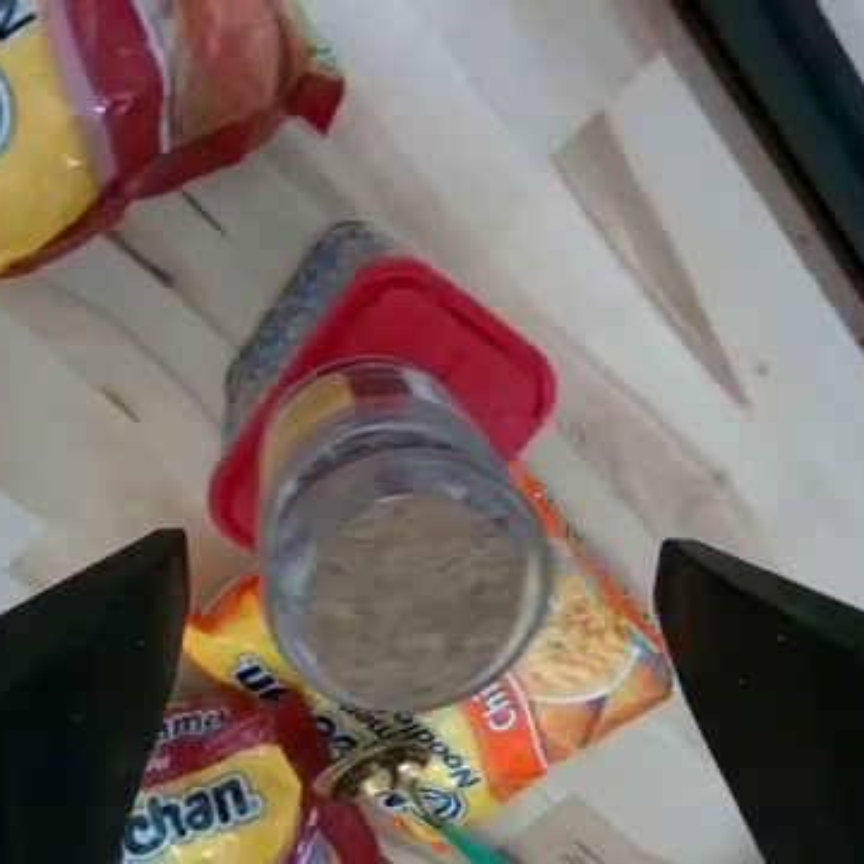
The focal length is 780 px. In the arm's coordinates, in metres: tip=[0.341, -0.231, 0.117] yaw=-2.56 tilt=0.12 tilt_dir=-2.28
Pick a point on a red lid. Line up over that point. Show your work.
Red lid: pixel (399, 315)
Spot straight below the gripper: (430, 567)
Offset right in the image ~ 0.002 m
Offset up in the image ~ 0.027 m
Image right, in the arm's axes = (cos(yaw), sin(yaw)) = (cos(-2.56), sin(-2.56)) = (-0.836, -0.549)
Image up, in the arm's axes = (-sin(yaw), cos(yaw)) = (0.549, -0.836)
Move = offset right * image right + offset up * image up = 0.002 * (-0.836, -0.549) + 0.027 * (0.549, -0.836) = (0.013, -0.024) m
Target = tip + move = (0.341, -0.231) + (0.013, -0.024) = (0.354, -0.255) m
Length of the move = sqrt(0.013**2 + (-0.024)**2) = 0.027 m
Lined up before moving (within 0.02 m)? 0.027 >= 0.02, so no
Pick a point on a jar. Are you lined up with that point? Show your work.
Jar: pixel (406, 553)
Spot straight below the gripper: (430, 567)
Offset right in the image ~ -0.005 m
Offset up in the image ~ 0.007 m
Image right, in the arm's axes = (cos(yaw), sin(yaw)) = (cos(-2.56), sin(-2.56)) = (-0.836, -0.549)
Image up, in the arm's axes = (-sin(yaw), cos(yaw)) = (0.549, -0.836)
Move = offset right * image right + offset up * image up = -0.005 * (-0.836, -0.549) + 0.007 * (0.549, -0.836) = (0.008, -0.003) m
Target = tip + move = (0.341, -0.231) + (0.008, -0.003) = (0.349, -0.234) m
Length of the move = sqrt(0.008**2 + (-0.003)**2) = 0.009 m
Lined up (within 0.02 m)? 0.009 < 0.02, so yes
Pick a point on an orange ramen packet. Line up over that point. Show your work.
Orange ramen packet: pixel (586, 680)
Spot straight below the gripper: (430, 567)
Offset right in the image ~ 0.074 m
Offset up in the image ~ -0.097 m
Image right, in the arm's axes = (cos(yaw), sin(yaw)) = (cos(-2.56), sin(-2.56)) = (-0.836, -0.549)
Image up, in the arm's axes = (-sin(yaw), cos(yaw)) = (0.549, -0.836)
Move = offset right * image right + offset up * image up = 0.074 * (-0.836, -0.549) + (-0.097) * (0.549, -0.836) = (-0.115, 0.040) m
Target = tip + move = (0.341, -0.231) + (-0.115, 0.040) = (0.226, -0.191) m
Length of the move = sqrt((-0.115)**2 + 0.040**2) = 0.122 m
Lined up before moving (within 0.02 m)? 0.122 >= 0.02, so no
